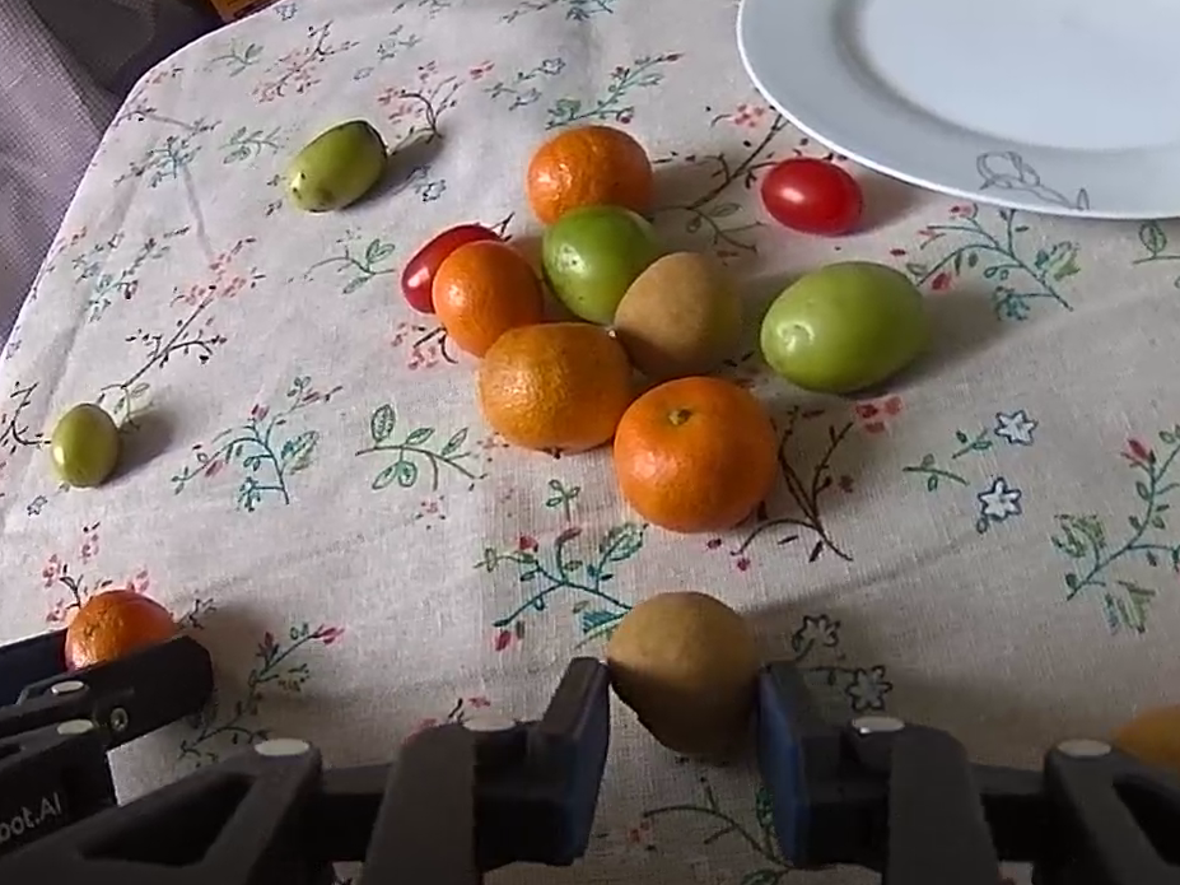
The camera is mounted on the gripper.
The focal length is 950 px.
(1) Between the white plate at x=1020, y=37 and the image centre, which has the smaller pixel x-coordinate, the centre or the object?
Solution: The centre.
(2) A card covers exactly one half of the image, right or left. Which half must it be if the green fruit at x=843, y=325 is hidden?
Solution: Right.
